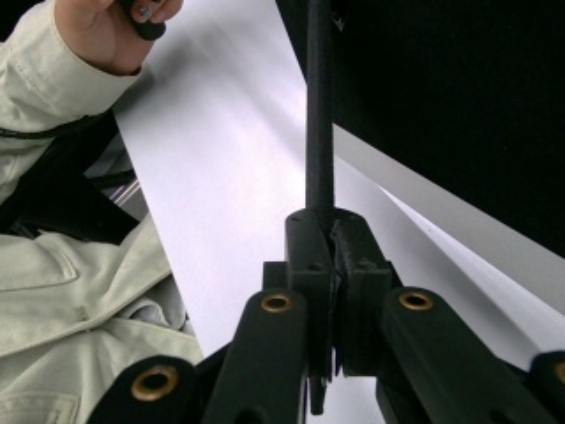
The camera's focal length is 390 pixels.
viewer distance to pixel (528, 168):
0.085 m
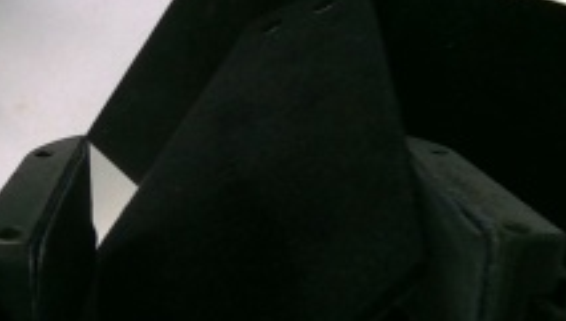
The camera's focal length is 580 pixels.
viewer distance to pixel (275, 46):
0.156 m
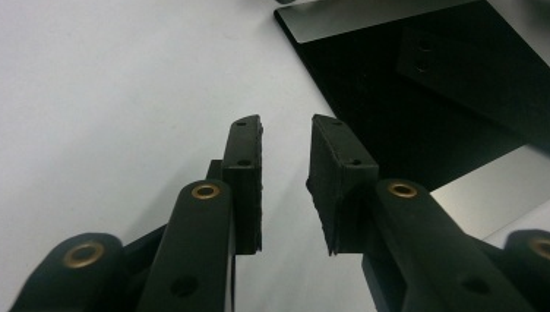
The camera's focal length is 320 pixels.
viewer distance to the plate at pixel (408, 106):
0.174 m
